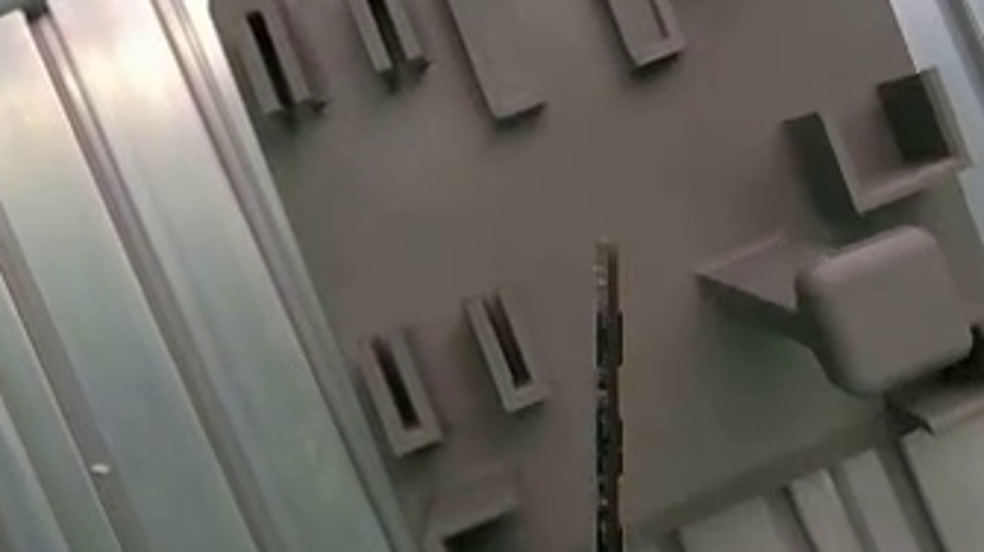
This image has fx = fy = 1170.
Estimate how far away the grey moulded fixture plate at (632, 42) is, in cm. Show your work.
Physical size: about 19.9 cm
Opposite edges: (327, 309), (928, 72)
Size in pixels = sqrt((928 - 327)^2 + (309 - 72)^2) = 646 px
Depth = focal length * physical size / size in pixels = 1170 * 19.9 / 646 = 36.0 cm
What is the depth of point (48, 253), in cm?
37.6
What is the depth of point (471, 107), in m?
0.374
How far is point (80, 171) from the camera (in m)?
0.377
